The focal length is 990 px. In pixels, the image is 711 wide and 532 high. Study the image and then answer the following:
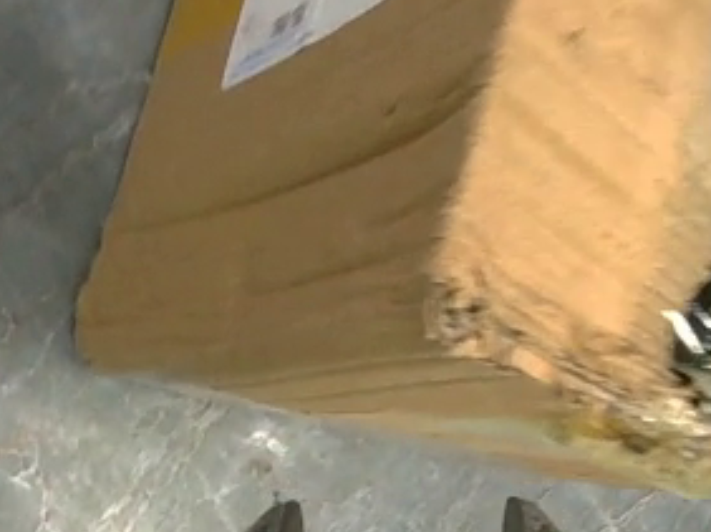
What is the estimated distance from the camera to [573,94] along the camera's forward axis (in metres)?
0.172

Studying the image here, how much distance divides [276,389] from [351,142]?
0.062m

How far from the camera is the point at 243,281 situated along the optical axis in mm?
220

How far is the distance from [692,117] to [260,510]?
0.196 meters

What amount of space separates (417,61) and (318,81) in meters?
0.039

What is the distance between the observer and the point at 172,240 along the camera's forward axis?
0.261 m

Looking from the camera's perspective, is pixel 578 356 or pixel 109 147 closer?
pixel 578 356

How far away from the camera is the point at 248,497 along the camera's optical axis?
32.2cm

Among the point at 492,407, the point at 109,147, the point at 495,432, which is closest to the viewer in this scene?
the point at 492,407

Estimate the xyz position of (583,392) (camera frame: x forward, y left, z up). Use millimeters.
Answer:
(166, -39, -22)

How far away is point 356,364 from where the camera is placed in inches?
7.05

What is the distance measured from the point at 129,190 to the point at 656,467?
0.175 m

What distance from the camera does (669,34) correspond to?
0.626ft

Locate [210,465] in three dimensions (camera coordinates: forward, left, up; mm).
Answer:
(316, 47, -64)

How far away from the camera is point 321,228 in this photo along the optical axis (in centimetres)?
19.8

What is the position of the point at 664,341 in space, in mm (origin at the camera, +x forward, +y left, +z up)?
(180, -57, -14)

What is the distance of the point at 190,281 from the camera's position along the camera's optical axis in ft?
0.800

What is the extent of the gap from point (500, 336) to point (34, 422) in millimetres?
180

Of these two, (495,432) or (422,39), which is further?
(495,432)

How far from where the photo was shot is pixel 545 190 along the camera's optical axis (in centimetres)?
16.5

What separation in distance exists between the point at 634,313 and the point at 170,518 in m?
0.184

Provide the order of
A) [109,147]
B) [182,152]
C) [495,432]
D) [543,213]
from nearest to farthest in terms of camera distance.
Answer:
[543,213] → [495,432] → [182,152] → [109,147]

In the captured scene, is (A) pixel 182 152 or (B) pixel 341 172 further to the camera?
(A) pixel 182 152
